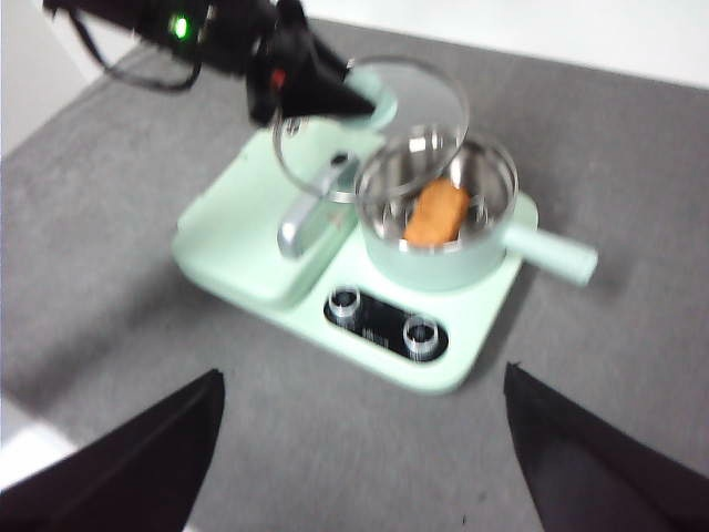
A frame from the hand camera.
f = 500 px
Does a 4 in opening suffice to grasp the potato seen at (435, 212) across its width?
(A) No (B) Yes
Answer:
(B) Yes
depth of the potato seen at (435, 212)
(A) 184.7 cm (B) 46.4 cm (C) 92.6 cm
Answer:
(B) 46.4 cm
